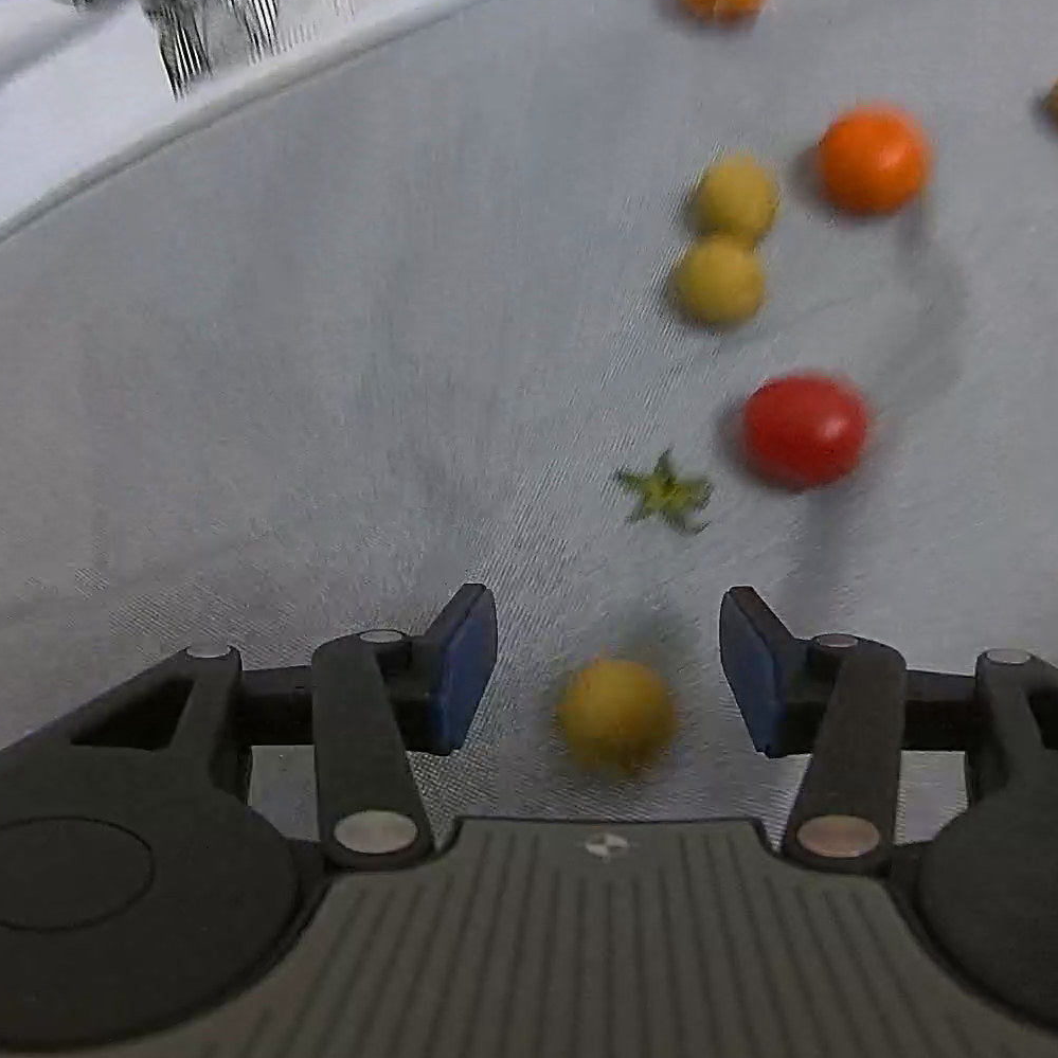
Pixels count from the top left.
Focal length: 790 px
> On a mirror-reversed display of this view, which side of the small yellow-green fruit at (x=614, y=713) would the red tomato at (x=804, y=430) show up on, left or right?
left
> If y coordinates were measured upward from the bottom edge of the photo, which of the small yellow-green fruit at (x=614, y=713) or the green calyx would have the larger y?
the green calyx
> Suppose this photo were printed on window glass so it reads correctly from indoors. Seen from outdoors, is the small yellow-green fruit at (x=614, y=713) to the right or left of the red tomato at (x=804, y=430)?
right
